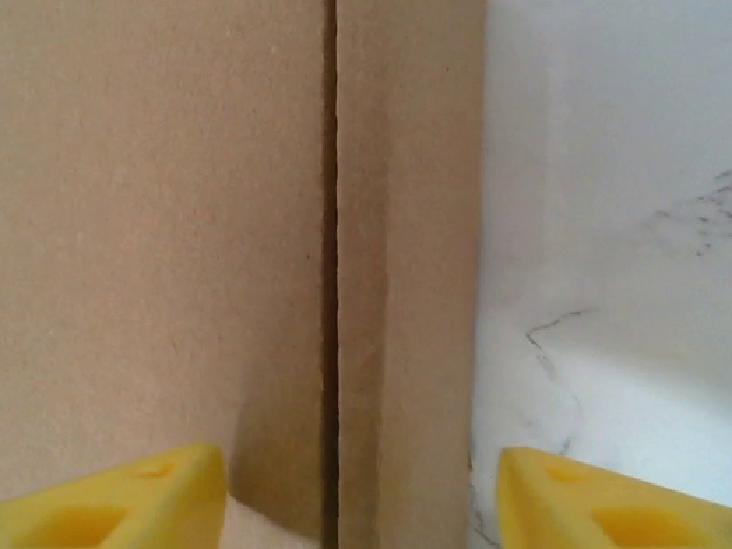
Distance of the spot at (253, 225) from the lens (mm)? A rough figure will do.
roughly 90 mm
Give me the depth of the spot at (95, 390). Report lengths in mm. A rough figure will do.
roughly 116 mm
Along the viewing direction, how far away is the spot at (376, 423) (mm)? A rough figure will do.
roughly 83 mm
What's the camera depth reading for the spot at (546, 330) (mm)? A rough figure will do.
roughly 119 mm
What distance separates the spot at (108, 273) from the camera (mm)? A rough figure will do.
roughly 112 mm
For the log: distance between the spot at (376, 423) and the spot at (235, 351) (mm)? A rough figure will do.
roughly 27 mm
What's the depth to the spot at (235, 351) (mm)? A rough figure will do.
roughly 92 mm
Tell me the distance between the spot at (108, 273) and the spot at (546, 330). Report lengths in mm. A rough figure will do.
roughly 93 mm
